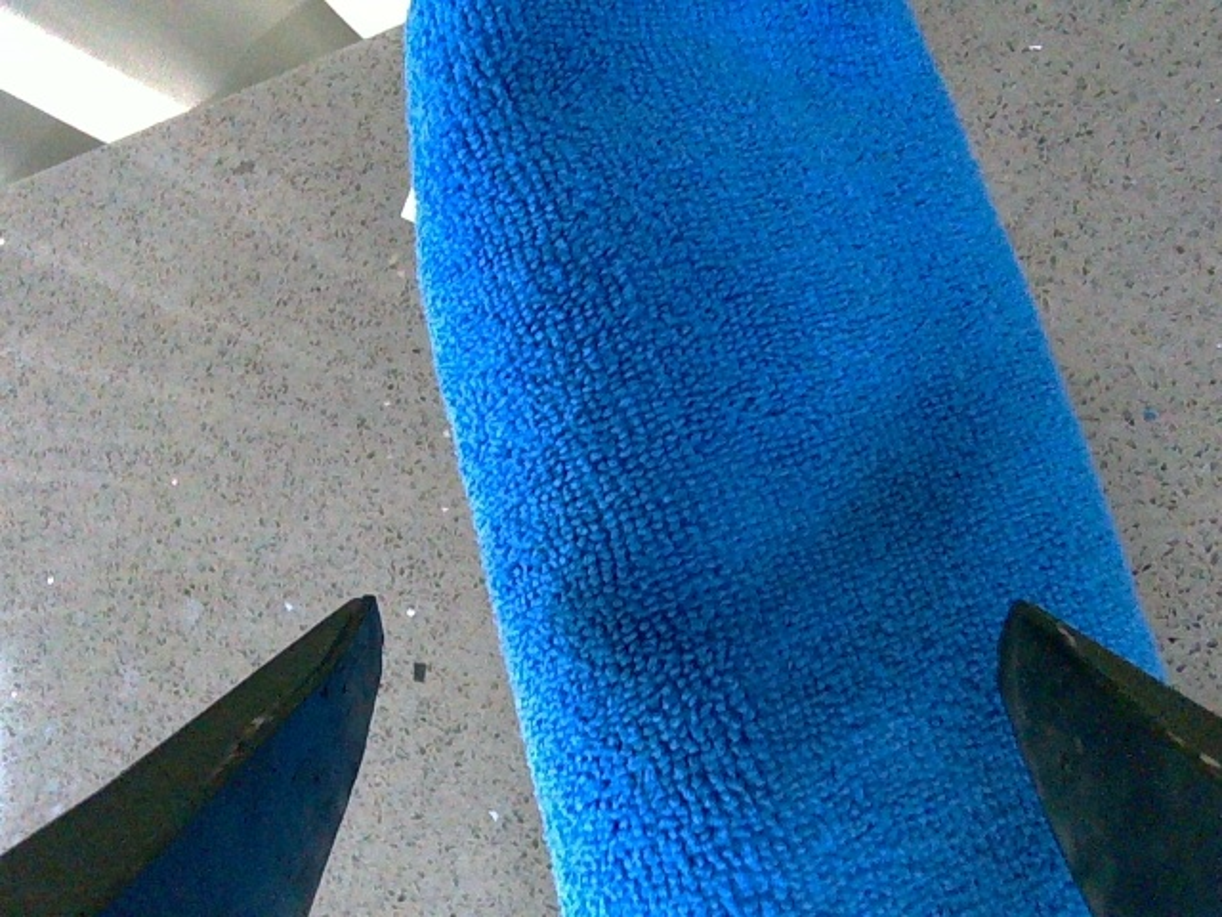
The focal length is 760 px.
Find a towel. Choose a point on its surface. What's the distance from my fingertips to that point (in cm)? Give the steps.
Where the fingertips would meet: at (676, 630), depth ~ 10.2 cm
Towel: at (774, 459), depth ~ 11.7 cm
Ahead = object depth - fingertip depth = 11.7 - 10.2 = 1.5 cm
Right of the fingertips ~ 1.6 cm
Down from the fingertips ~ -2.3 cm
Straight-line distance = sqrt(ahead**2 + right**2 + down**2) = sqrt(1.5**2 + 1.6**2 + (-2.3)**2) = 3.2 cm
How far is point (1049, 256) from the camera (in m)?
0.253
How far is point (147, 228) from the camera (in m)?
0.373
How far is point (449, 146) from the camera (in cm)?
12.5
